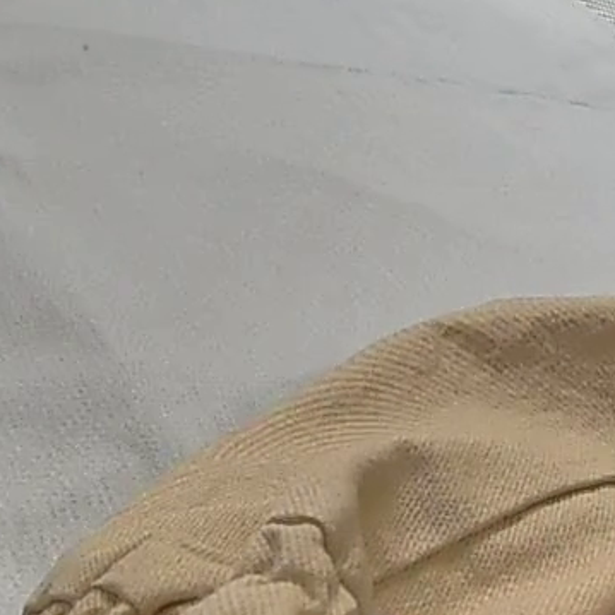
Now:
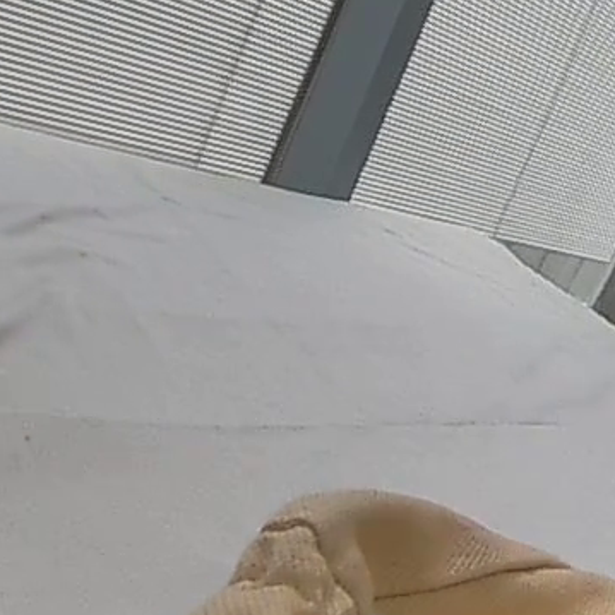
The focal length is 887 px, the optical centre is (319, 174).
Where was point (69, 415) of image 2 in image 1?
[126, 37]
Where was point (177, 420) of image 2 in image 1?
[234, 52]
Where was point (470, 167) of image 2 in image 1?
out of view
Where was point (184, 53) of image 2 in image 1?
out of view
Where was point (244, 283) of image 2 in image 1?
out of view
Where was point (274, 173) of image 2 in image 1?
out of view
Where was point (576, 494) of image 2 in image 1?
out of view
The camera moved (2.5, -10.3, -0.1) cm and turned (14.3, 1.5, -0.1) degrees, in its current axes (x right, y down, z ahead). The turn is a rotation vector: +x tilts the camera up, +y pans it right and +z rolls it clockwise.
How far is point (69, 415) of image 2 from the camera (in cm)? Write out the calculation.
Match in image 1: (126, 37)
Lens distortion: too large to triangulate
Depth ≈ 54.5 cm
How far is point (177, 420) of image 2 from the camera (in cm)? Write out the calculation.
Match in image 1: (234, 52)
Lens distortion: too large to triangulate
Depth ≈ 59.9 cm
